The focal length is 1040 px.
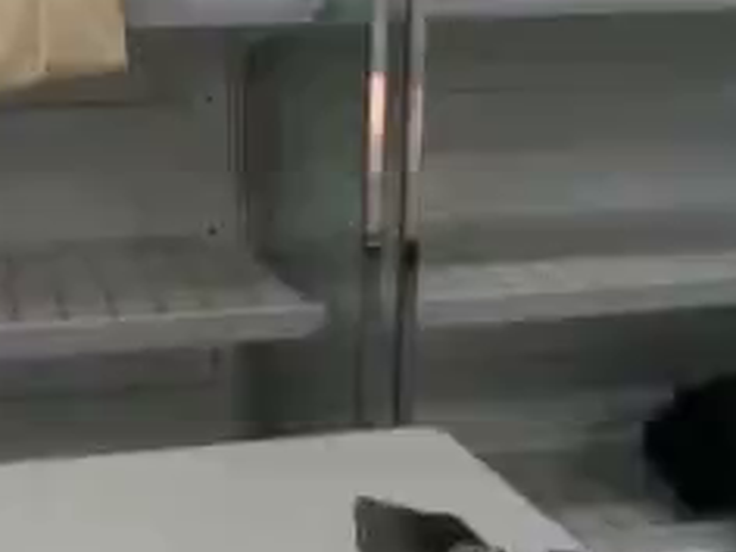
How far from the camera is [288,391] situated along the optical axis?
1.441 meters

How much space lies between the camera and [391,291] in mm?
1153

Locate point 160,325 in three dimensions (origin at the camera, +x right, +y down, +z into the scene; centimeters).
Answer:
(-23.8, 5.7, 117.1)

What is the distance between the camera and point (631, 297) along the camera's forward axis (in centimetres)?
139.0

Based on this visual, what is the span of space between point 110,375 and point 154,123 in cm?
38.1

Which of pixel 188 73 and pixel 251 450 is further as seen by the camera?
pixel 188 73

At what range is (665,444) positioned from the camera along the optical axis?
64.54 inches

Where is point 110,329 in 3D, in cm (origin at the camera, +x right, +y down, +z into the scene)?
(-29.2, 6.0, 115.0)

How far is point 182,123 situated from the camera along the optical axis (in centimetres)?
151.4

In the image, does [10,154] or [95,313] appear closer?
[95,313]

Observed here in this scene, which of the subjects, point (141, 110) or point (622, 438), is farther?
point (622, 438)

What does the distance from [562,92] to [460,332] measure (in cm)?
40.2

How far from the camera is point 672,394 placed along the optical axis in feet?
6.045

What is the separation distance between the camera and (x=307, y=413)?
1.366 meters

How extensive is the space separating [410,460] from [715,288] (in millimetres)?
878

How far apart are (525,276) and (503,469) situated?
0.392 m

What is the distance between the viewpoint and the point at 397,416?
3.862 ft

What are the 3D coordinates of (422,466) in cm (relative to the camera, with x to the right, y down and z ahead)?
(3.1, 11.7, 65.3)

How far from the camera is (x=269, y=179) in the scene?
58.81 inches

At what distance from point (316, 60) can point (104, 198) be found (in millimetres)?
425

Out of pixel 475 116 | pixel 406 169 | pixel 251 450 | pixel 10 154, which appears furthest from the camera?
pixel 475 116

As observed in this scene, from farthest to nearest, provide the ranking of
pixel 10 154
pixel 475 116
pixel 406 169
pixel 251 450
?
1. pixel 475 116
2. pixel 10 154
3. pixel 406 169
4. pixel 251 450

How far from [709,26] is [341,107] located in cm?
82.5
